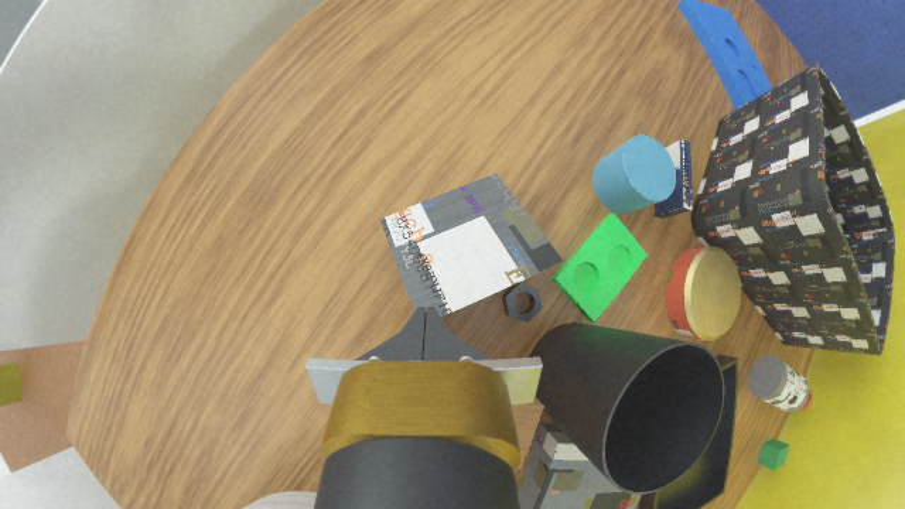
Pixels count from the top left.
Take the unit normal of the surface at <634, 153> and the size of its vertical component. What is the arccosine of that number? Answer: 0°
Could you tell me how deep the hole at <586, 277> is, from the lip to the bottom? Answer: 0.7 cm
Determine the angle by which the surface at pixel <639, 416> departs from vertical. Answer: 1°
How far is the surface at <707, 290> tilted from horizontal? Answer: 0°
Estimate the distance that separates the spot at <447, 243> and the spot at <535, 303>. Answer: 7.8 cm
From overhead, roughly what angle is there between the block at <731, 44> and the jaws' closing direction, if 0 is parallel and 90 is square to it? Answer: 75°
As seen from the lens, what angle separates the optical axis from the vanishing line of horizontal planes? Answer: 83°
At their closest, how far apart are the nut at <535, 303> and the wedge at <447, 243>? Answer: 0.5 cm
